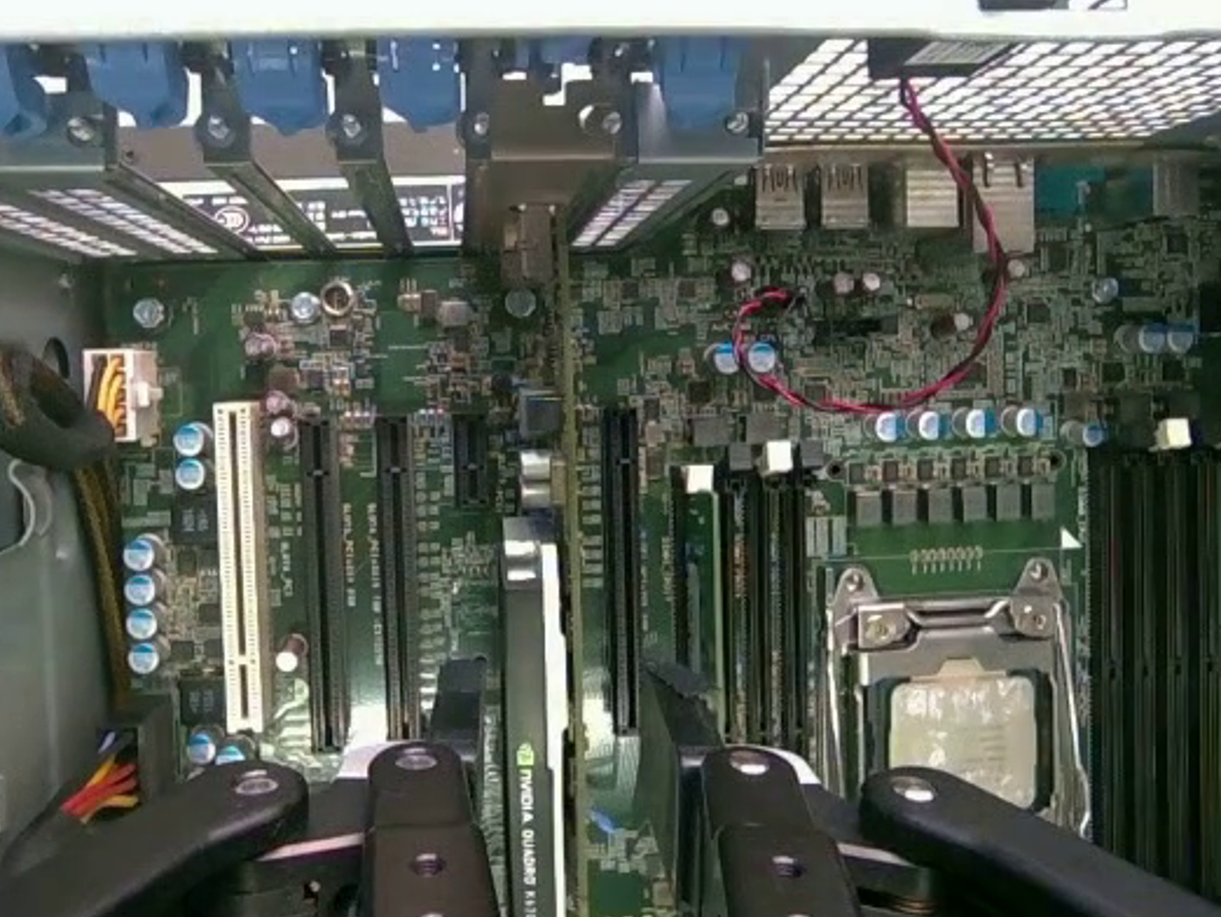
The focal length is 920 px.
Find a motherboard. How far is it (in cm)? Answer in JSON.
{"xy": [415, 466], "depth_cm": 25.3}
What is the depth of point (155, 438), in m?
0.246
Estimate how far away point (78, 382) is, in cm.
24.0
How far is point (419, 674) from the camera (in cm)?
25.3
